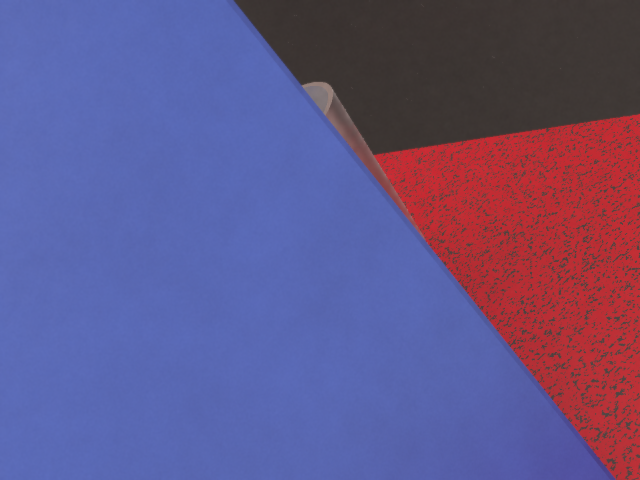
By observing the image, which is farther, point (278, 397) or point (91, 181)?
point (278, 397)

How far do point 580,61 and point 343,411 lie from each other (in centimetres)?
74.4

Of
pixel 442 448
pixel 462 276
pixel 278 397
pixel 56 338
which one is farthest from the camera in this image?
pixel 462 276

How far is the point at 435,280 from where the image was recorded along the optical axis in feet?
1.353

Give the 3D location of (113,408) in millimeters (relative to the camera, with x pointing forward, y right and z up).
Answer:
(358, -59, -48)

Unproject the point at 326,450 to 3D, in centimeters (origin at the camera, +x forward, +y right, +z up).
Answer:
(39.7, 0.2, -6.6)

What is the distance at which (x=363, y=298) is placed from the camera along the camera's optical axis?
39.8cm

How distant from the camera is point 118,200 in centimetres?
35.2

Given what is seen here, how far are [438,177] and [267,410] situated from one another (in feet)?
1.248

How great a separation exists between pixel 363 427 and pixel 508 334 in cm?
20.4

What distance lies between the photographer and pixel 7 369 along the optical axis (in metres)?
0.340

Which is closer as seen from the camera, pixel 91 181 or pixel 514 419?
pixel 91 181

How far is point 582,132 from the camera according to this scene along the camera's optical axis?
0.681 metres

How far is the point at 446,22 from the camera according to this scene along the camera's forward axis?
3.714 feet

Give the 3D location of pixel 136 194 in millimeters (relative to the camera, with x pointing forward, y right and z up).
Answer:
(355, -52, 13)

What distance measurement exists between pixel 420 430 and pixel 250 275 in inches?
3.33

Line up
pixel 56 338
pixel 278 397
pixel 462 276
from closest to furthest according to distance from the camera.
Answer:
pixel 56 338
pixel 278 397
pixel 462 276

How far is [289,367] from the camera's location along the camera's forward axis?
1.269ft

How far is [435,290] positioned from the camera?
0.413m

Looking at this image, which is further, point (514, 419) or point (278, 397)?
point (514, 419)

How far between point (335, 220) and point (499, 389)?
0.297 feet

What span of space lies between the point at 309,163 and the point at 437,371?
3.38 inches

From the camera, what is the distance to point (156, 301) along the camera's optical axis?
361 mm
